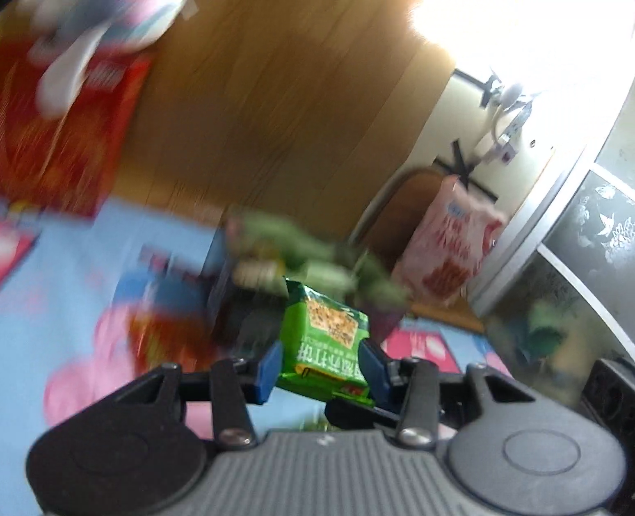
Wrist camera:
Q: How far into the scene is the packet at (x=324, y=341), counting from the camera?
A: 0.166 m, roughly.
Q: Distance between the packet at (x=324, y=341) and point (x=295, y=82) please
A: About 0.362 m, straight-line.
Q: Figure out whether the pink bag at (x=449, y=255) or point (x=333, y=136) is nearer the camera.
A: Point (x=333, y=136) is nearer the lens.
